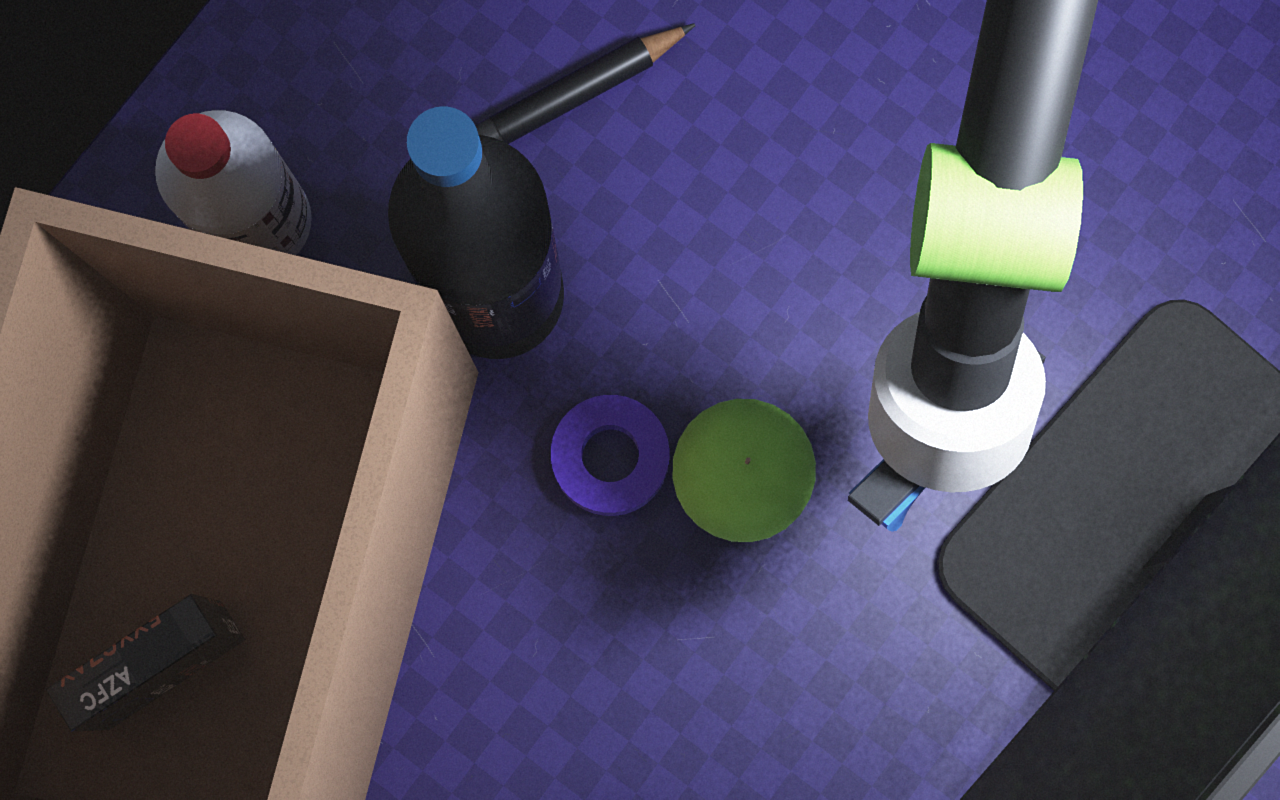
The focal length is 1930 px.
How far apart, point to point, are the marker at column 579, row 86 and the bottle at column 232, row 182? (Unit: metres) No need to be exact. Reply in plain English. The estimated distance from the bottle at column 232, row 182 to the marker at column 579, row 86 is 0.22 meters.
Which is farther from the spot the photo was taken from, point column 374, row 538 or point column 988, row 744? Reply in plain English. Comparing how far point column 374, row 538 and point column 988, row 744 are from the camera, the farther is point column 988, row 744.
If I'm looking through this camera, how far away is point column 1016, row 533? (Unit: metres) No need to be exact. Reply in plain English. The distance between the lens and point column 1016, row 533 is 1.07 meters.
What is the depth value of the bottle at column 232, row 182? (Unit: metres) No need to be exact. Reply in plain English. As far as I can tell, the bottle at column 232, row 182 is 0.98 meters from the camera.
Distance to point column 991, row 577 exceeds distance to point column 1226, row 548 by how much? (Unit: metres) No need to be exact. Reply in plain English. From the viewpoint, point column 991, row 577 is farther than point column 1226, row 548 by approximately 0.22 meters.
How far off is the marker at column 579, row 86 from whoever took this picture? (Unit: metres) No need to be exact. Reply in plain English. The distance between the camera and the marker at column 579, row 86 comes out to 1.10 meters.
